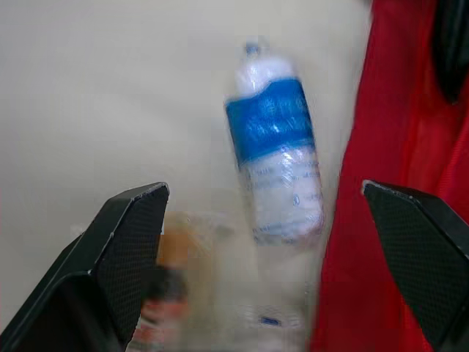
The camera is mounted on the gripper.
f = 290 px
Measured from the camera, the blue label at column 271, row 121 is 13.1 cm away.
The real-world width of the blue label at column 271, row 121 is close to 3.8 cm.
